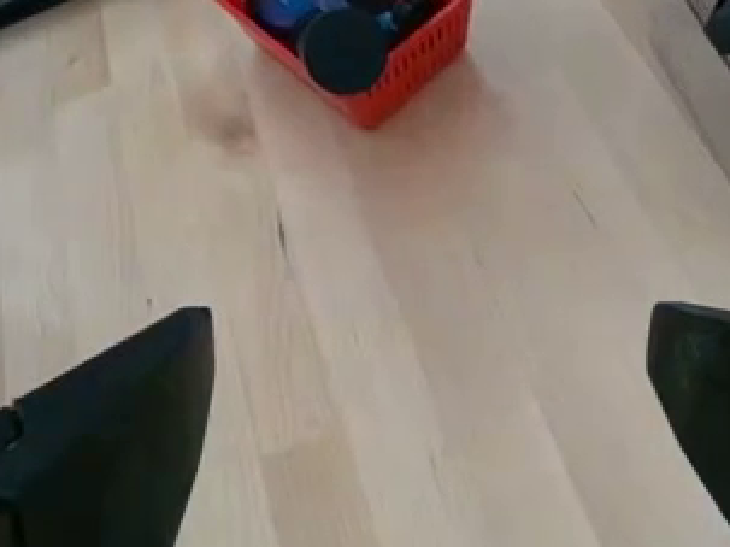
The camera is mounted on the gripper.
- camera to point x=403, y=136 distance pls
- 47.3 cm
- Identify the one closer to the camera: point x=10, y=538 or point x=251, y=71.
- Point x=10, y=538
- What's the range from the camera to point x=697, y=466?
- 9.8 cm
- what is distance between point x=10, y=538 and point x=526, y=37
- 47.5 cm
